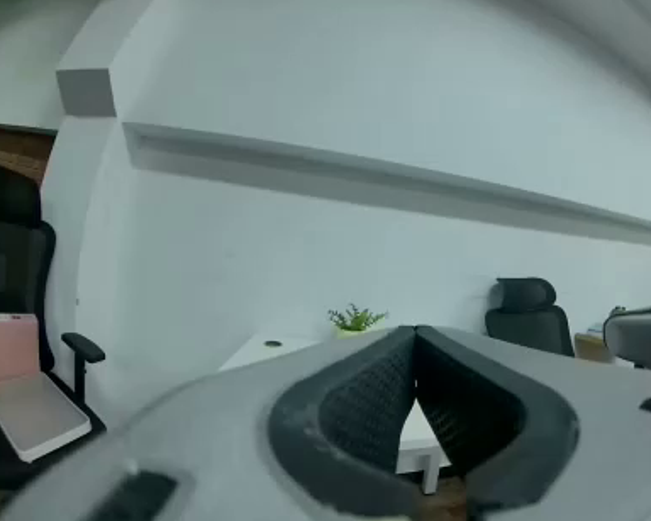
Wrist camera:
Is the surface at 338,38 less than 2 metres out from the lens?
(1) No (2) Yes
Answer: 2
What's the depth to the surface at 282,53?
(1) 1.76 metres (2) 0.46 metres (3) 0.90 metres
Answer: 3
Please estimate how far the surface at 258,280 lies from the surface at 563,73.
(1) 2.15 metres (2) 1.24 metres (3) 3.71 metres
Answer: 1
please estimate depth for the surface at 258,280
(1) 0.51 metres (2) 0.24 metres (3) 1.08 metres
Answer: 3
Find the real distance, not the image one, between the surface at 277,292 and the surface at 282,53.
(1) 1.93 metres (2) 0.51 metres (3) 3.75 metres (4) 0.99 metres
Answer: 4
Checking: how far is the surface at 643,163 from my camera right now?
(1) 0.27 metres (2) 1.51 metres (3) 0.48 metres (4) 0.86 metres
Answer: 4
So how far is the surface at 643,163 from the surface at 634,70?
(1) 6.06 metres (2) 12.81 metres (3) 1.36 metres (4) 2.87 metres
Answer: 3
